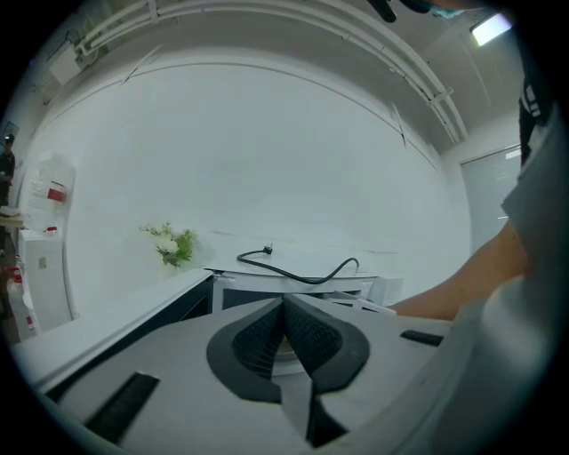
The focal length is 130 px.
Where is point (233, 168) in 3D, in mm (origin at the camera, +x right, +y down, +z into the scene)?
(-212, -245, 509)

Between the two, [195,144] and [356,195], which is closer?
[195,144]

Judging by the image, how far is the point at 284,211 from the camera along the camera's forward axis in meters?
0.55

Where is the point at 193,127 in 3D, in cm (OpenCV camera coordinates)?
(-42.9, -47.2, 47.1)

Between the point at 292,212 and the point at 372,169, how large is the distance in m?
0.61

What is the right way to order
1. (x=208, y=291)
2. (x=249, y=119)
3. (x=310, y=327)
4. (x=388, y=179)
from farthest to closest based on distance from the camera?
(x=388, y=179), (x=249, y=119), (x=208, y=291), (x=310, y=327)

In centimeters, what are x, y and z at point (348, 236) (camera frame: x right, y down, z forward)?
(30.9, 4.6, 61.8)

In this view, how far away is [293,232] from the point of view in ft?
1.81

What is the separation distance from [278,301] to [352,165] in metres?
0.79

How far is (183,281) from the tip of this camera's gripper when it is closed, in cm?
12.0

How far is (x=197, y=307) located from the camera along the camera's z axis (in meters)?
0.13

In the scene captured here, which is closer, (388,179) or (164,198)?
(164,198)

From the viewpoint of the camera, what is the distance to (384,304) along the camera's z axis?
244mm

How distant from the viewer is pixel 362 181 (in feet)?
2.20

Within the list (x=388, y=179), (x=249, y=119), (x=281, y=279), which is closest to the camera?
(x=281, y=279)

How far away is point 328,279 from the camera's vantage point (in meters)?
0.23

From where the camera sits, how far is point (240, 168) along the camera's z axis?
516mm

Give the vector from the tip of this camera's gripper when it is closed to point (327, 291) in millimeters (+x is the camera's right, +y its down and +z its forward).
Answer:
(75, 71, 128)

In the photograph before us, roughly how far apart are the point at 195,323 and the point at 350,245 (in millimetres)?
677

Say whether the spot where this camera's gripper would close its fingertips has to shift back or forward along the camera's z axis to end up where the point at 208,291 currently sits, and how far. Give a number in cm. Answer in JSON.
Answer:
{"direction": "forward", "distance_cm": 4.8}

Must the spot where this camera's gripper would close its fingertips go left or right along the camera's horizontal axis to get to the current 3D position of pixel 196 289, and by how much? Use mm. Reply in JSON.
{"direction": "left", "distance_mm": 105}

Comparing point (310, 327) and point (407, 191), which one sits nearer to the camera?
point (310, 327)

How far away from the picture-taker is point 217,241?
0.48m

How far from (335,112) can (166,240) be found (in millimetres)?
1105

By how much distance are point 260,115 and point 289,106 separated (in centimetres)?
18.9

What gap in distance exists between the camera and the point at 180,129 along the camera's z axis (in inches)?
17.92

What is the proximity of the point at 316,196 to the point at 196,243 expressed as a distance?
53.9cm
